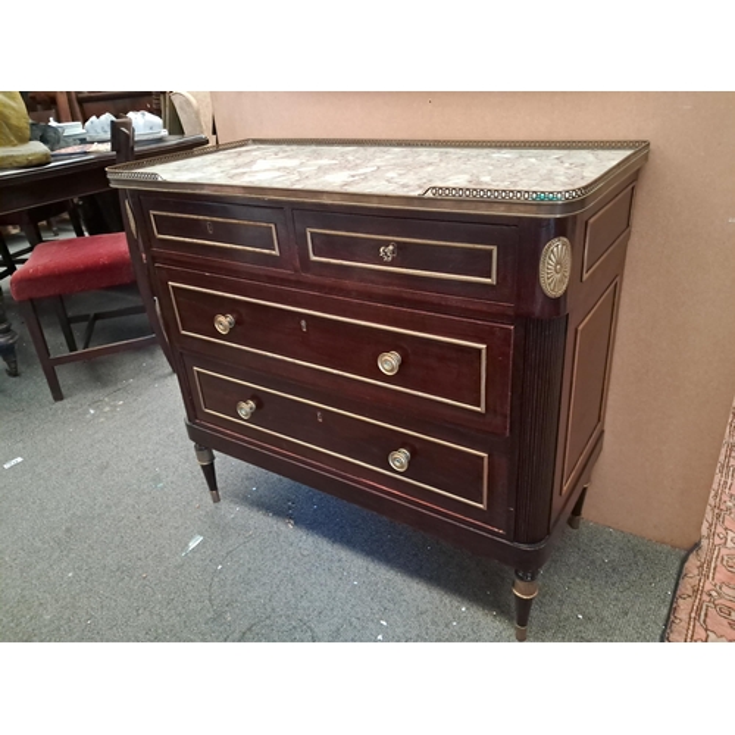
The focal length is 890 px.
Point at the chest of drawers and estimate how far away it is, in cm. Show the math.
Position in the image: (396, 322)
Edge pixels: (127, 221), (603, 397)
Size in the image = sqrt((603 - 127)**2 + (397 - 221)**2) = 507 px
Real size ~ 91.0 cm
Distance = focal length * real size / size in the image = 890 * 91.0 / 507 = 159.7 cm
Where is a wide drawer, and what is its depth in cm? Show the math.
Position in the image: (355, 344)
Edge pixels: (172, 306), (507, 377)
Size in the image = sqrt((507 - 172)**2 + (377 - 306)**2) = 342 px
Real size ~ 62.0 cm
Distance = focal length * real size / size in the image = 890 * 62.0 / 342 = 161.3 cm
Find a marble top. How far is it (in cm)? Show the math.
Position in the image: (397, 168)
Edge pixels: (146, 168), (618, 163)
Size in the image = sqrt((618 - 146)**2 + (168 - 163)**2) = 472 px
Real size ~ 86.1 cm
Distance = focal length * real size / size in the image = 890 * 86.1 / 472 = 162.3 cm
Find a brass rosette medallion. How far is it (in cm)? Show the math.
Position in the image: (556, 266)
Edge pixels: (551, 297), (559, 237)
Size in the image = sqrt((559 - 551)**2 + (297 - 237)**2) = 61 px
Real size ~ 9.2 cm
Distance = focal length * real size / size in the image = 890 * 9.2 / 61 = 134.2 cm
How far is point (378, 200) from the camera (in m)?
1.423
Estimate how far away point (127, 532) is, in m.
2.105
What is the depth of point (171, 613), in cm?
184.7
